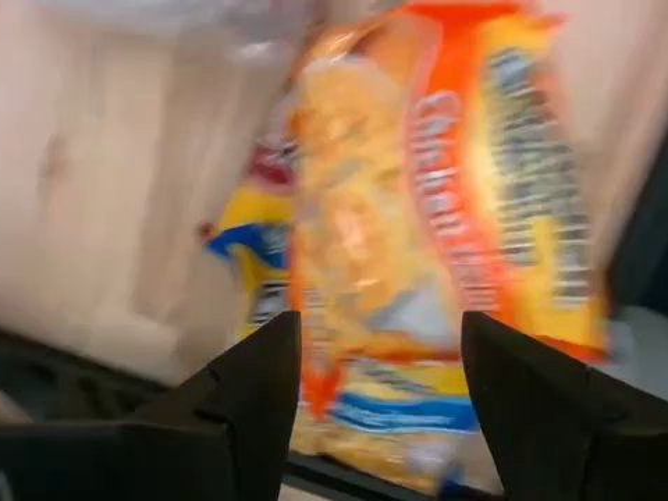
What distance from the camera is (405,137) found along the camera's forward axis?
0.162 meters

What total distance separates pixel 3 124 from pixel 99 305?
9.1 cm

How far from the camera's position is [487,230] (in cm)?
16.6

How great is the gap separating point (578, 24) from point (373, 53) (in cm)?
10.9

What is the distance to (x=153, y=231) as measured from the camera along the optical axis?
0.210 meters

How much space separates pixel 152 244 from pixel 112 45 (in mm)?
89

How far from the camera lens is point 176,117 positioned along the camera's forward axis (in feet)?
0.663

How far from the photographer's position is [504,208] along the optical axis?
0.166m

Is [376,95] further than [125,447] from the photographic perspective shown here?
Yes

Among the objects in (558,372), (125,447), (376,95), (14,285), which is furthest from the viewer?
(14,285)

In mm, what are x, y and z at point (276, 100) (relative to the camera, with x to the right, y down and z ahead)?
(-26, -67, 201)

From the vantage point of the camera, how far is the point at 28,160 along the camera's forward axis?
8.03 inches

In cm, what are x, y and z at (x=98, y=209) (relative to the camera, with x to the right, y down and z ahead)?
(-10.9, -1.9, 20.8)

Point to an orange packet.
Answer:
(370, 397)

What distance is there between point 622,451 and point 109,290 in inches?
8.50

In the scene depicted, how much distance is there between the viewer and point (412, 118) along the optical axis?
161mm

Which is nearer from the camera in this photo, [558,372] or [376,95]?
[558,372]

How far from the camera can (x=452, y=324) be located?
17.0cm
